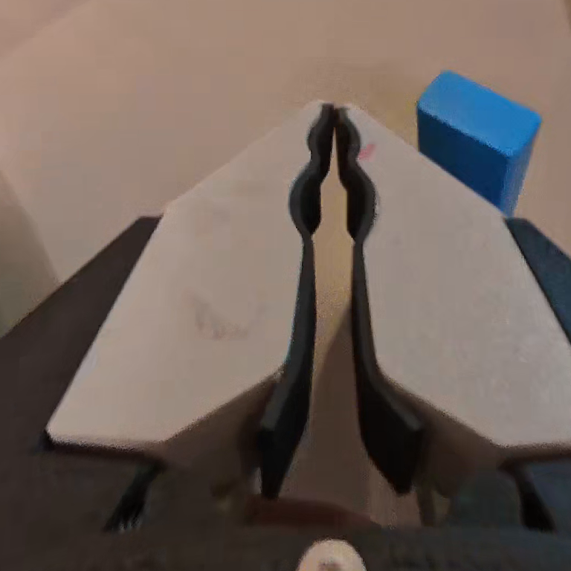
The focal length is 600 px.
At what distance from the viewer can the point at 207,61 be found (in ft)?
0.795

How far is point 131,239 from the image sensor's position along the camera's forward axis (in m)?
0.094

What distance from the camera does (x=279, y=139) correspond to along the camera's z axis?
0.370ft

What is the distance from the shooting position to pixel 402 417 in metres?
0.073
